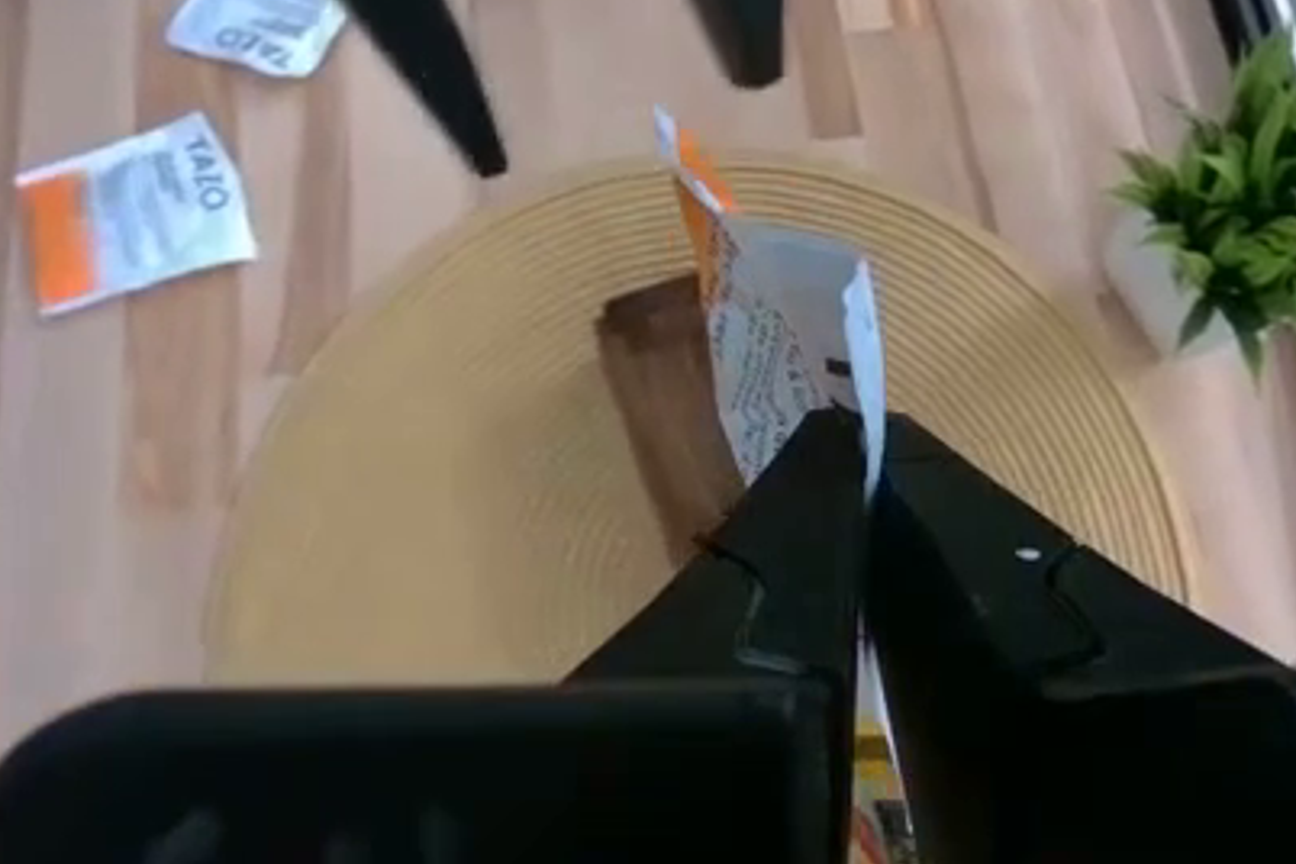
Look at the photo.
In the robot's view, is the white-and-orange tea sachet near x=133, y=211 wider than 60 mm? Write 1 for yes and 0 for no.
1
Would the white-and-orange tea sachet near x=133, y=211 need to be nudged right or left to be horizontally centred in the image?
Right.
